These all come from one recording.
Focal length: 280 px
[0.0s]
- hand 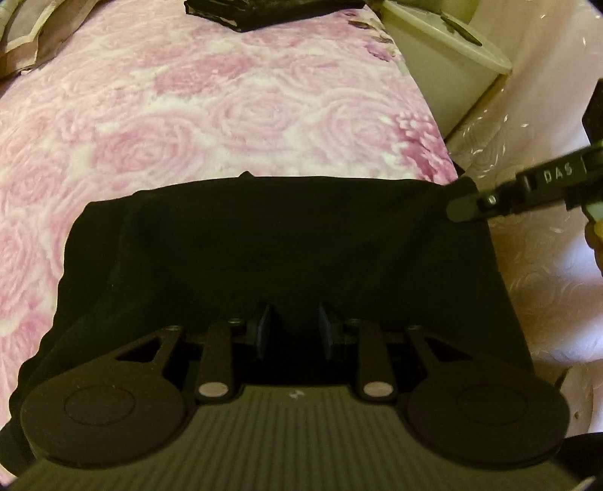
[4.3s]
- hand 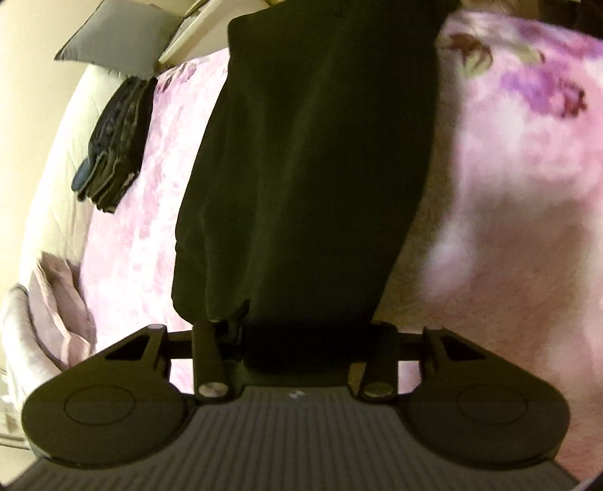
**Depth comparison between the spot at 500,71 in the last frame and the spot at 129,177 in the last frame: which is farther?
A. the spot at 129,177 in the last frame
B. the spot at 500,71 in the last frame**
A.

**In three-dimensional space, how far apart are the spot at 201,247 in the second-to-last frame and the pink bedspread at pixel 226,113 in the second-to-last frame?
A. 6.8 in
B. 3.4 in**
A.

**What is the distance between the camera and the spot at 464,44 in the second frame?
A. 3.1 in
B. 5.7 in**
B.

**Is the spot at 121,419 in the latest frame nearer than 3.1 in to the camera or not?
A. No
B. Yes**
B.

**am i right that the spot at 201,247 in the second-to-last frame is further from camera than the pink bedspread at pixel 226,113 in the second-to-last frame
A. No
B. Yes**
A.

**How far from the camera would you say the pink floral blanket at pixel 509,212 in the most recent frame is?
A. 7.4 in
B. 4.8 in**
B.

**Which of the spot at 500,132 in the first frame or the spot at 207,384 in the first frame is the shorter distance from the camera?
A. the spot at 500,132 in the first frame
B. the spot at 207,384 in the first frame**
B.

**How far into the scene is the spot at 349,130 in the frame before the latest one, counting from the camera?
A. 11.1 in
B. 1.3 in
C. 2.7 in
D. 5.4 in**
A.

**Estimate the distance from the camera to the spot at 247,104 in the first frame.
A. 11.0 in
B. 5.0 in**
A.

